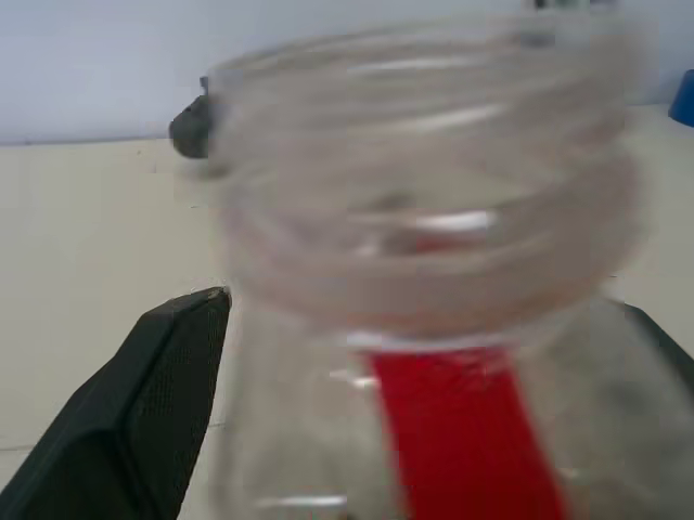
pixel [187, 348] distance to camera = 7.7 cm
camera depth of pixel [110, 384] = 6.3 cm
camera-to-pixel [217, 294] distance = 9.7 cm
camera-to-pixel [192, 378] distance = 7.8 cm
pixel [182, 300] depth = 8.4 cm
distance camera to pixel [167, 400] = 6.9 cm
